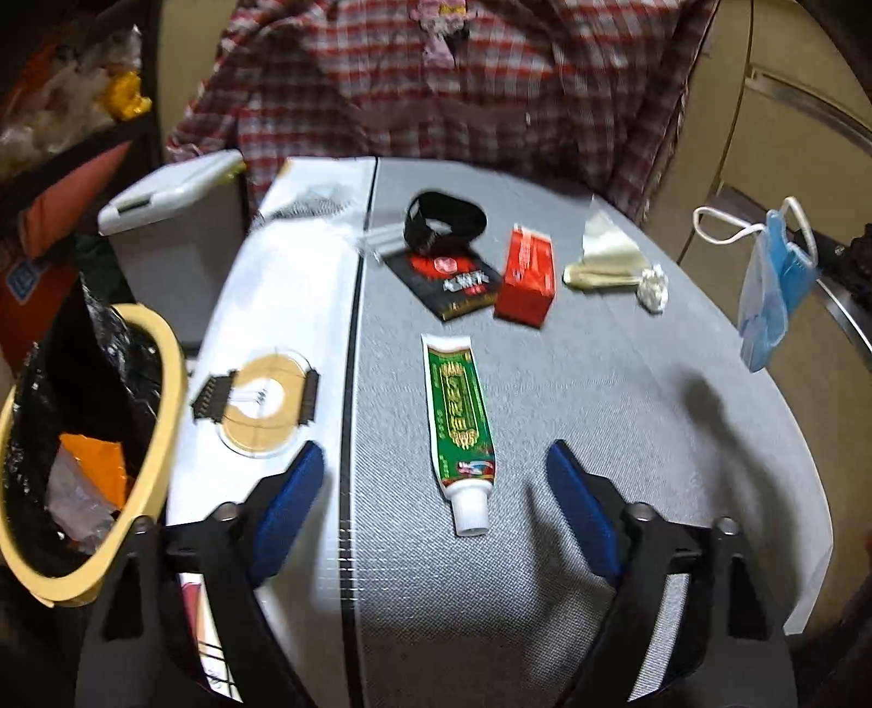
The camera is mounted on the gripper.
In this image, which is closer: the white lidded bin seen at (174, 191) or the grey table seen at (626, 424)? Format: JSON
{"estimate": "grey table"}
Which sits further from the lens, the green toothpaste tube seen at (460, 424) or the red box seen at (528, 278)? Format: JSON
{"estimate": "red box"}
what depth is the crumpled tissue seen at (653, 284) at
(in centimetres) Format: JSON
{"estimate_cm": 25.2}
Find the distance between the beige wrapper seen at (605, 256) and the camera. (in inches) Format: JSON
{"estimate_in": 9.6}
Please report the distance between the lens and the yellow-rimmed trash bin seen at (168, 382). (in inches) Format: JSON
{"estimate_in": 6.8}
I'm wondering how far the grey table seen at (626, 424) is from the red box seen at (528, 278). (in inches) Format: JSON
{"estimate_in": 4.2}
